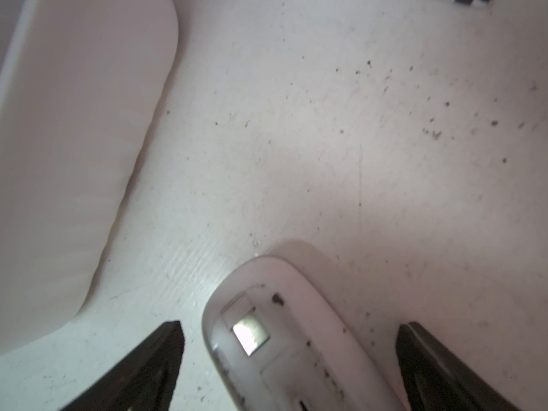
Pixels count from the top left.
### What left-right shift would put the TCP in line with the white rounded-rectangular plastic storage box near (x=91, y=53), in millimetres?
Probably 89 mm left.

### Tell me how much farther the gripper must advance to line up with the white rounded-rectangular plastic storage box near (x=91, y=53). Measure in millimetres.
Around 54 mm to go.

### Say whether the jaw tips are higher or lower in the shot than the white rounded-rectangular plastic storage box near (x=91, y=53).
In the shot, the jaw tips appear lower than the white rounded-rectangular plastic storage box near (x=91, y=53).

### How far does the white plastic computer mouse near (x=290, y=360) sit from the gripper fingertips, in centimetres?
Roughly 0.9 cm.

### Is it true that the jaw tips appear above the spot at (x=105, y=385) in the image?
Yes.

